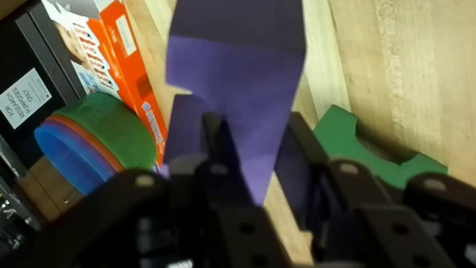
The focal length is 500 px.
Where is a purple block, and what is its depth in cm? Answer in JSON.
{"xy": [236, 38], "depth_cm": 14.6}
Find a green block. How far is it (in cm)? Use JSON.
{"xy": [336, 127], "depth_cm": 31.2}
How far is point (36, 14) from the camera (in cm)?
277.6
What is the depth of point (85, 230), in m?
0.100
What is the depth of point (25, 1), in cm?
274.3
